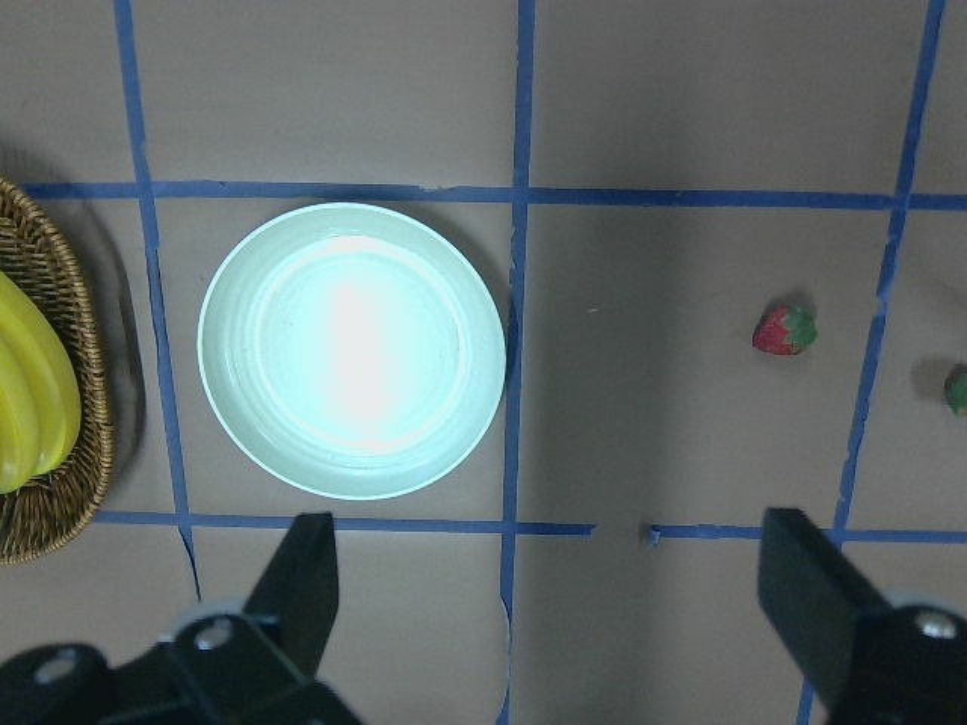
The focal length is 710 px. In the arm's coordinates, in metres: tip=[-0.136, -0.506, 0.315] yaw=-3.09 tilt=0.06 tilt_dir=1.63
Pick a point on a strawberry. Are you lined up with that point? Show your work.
Strawberry: at (787, 328)
Going straight down, the gripper lands at: (523, 292)
Gap right in the picture ≈ 0.163 m
Gap up in the picture ≈ -0.020 m
Picture right, in the arm's axes = (cos(yaw), sin(yaw)) = (cos(-3.09), sin(-3.09)) = (-0.999, -0.052)
Picture up, in the arm's axes = (-sin(yaw), cos(yaw)) = (0.052, -0.999)
Move = gap right * picture right + gap up * picture up = 0.163 * (-0.999, -0.052) + (-0.020) * (0.052, -0.999) = (-0.164, 0.012) m
Target = tip + move = (-0.136, -0.506) + (-0.164, 0.012) = (-0.300, -0.494) m
Length of the move = sqrt((-0.164)^2 + 0.012^2) = 0.164 m
Lined up (within 0.02 m)? 0.164 >= 0.02, so no
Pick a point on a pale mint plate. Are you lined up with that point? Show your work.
Pale mint plate: at (354, 358)
Going straight down, the gripper lands at: (523, 292)
Gap right in the picture ≈ -0.112 m
Gap up in the picture ≈ -0.041 m
Picture right, in the arm's axes = (cos(yaw), sin(yaw)) = (cos(-3.09), sin(-3.09)) = (-0.999, -0.052)
Picture up, in the arm's axes = (-sin(yaw), cos(yaw)) = (0.052, -0.999)
Move = gap right * picture right + gap up * picture up = -0.112 * (-0.999, -0.052) + (-0.041) * (0.052, -0.999) = (0.110, 0.047) m
Target = tip + move = (-0.136, -0.506) + (0.110, 0.047) = (-0.026, -0.459) m
Length of the move = sqrt(0.110^2 + 0.047^2) = 0.120 m
Lined up (within 0.02 m)? 0.120 >= 0.02, so no
